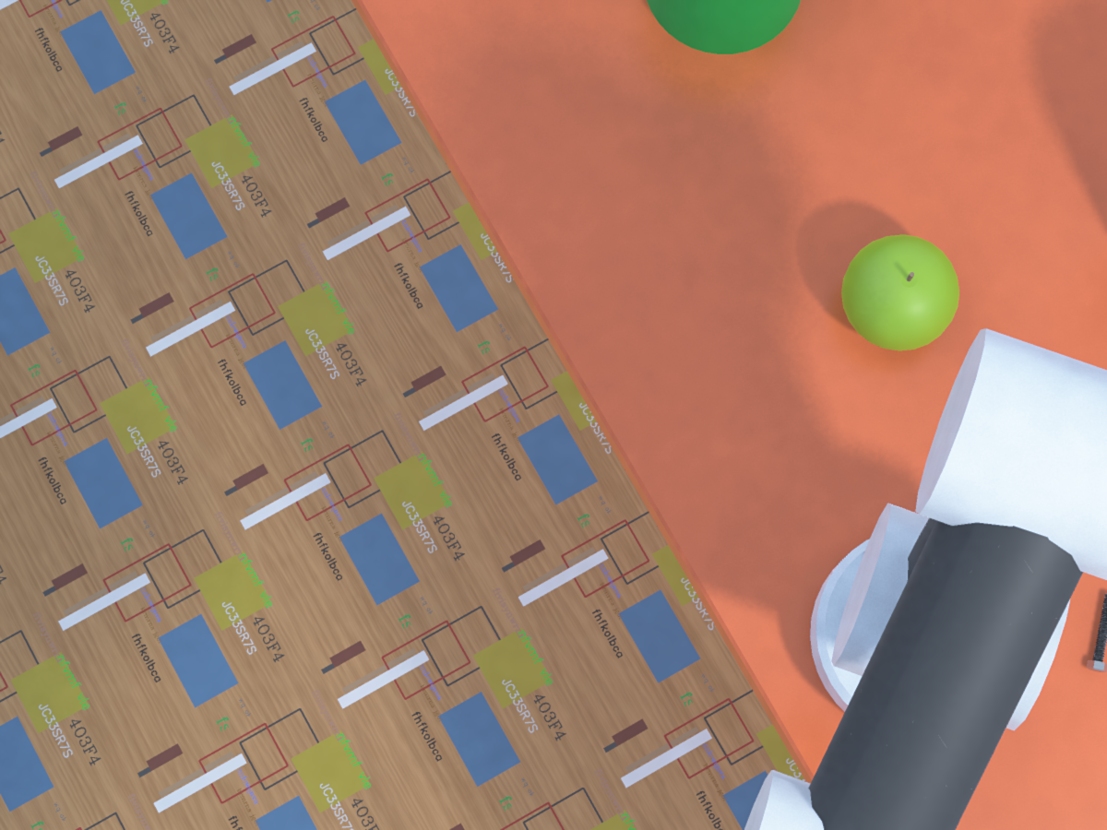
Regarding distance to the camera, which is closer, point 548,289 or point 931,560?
point 931,560

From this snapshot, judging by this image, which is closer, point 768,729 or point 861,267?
point 861,267

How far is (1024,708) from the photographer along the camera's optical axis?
1.00 meters

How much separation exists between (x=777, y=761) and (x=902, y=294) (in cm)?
71.3

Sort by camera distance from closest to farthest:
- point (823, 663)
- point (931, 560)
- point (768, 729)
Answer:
point (931, 560), point (823, 663), point (768, 729)

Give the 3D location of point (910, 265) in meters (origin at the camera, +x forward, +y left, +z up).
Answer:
(1.128, -0.186, 0.078)

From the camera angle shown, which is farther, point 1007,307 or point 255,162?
point 255,162

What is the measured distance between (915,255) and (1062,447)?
286mm

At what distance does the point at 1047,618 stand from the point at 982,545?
0.04 m

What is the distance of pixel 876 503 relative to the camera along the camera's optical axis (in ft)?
3.81

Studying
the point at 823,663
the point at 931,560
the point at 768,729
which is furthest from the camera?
the point at 768,729

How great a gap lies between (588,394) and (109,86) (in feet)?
2.76

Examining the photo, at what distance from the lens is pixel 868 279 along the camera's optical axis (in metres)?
1.13

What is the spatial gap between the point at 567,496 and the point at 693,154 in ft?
2.08

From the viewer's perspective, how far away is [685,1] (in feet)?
3.78

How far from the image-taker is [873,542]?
3.450 feet

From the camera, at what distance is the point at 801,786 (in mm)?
939

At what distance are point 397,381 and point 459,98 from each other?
62.9 cm

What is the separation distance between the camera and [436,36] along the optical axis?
1.21 meters

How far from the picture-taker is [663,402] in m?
1.17

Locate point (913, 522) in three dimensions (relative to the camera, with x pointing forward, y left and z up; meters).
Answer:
(1.020, -0.170, -0.051)

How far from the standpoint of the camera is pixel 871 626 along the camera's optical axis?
1001 mm

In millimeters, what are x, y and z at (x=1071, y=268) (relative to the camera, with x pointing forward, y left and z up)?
(1186, -284, 80)
